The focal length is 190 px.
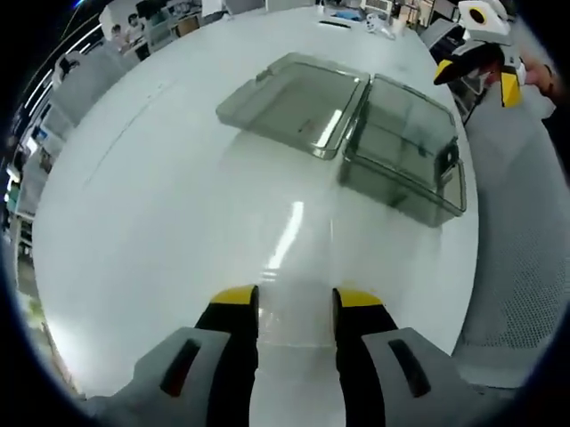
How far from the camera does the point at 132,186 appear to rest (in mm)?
175

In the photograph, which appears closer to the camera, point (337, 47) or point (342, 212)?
point (342, 212)

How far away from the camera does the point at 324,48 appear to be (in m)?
0.31

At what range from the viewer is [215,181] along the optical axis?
174mm

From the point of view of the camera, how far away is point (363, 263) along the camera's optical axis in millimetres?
142

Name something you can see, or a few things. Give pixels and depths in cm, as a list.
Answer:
- white round table (160, 222): 15.7 cm
- box (401, 165): 18.0 cm

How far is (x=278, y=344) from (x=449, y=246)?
187 millimetres

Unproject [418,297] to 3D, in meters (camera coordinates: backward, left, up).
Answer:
(-0.127, -0.111, -0.081)

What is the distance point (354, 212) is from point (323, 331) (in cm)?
10.3

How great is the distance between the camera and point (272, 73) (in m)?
0.18

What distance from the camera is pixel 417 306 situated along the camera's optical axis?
0.406 feet

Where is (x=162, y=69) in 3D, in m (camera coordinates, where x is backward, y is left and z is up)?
(-0.330, 0.372, 0.391)

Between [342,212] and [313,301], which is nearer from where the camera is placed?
[313,301]

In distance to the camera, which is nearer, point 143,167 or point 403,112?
point 143,167

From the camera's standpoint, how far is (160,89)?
0.889ft

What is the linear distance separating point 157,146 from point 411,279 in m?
0.33

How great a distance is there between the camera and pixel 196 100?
23.4 cm

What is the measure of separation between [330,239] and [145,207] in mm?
197
